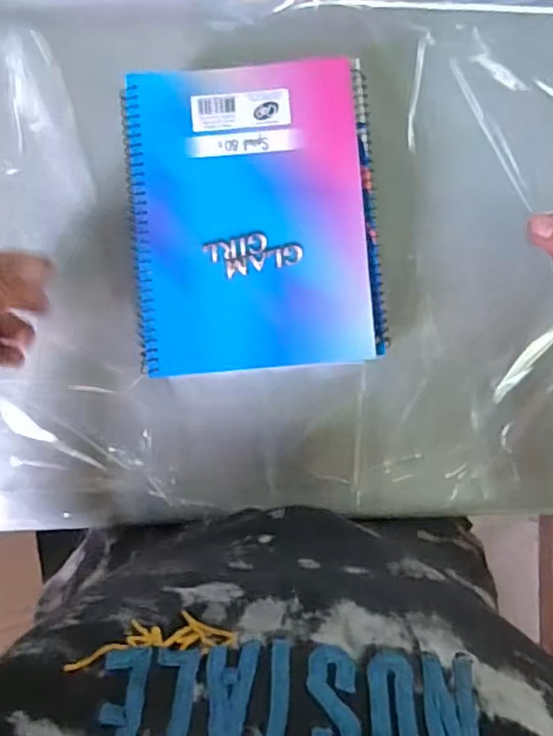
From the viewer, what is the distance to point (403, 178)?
1.496 feet

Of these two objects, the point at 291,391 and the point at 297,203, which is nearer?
the point at 297,203

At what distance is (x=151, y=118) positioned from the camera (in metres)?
0.397

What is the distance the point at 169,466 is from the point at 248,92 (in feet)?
0.858

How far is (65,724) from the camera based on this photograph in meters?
0.212

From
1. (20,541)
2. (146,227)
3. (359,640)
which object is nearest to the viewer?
(359,640)

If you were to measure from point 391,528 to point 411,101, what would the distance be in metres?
0.314

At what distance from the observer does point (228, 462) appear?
17.80 inches

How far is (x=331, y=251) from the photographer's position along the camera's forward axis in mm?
399

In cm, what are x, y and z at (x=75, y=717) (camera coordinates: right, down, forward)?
(-6.7, 11.7, 21.3)

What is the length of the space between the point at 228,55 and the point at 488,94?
0.198m

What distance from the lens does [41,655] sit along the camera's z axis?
237 mm

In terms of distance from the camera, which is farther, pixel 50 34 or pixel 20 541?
pixel 20 541

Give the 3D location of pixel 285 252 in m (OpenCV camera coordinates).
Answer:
(0.006, -0.075, 0.400)

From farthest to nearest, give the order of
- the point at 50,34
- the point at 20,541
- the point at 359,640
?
the point at 20,541 > the point at 50,34 > the point at 359,640

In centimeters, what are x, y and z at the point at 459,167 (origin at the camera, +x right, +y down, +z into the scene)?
(13.6, -15.0, 45.9)

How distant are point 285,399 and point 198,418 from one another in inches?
2.54

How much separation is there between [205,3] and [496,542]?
111.5cm

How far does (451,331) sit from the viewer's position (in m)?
0.477

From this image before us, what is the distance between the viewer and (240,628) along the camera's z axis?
25.0 cm

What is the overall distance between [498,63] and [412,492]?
32.5cm

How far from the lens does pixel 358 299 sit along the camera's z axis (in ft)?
1.314

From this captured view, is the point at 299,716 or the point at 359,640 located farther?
the point at 359,640
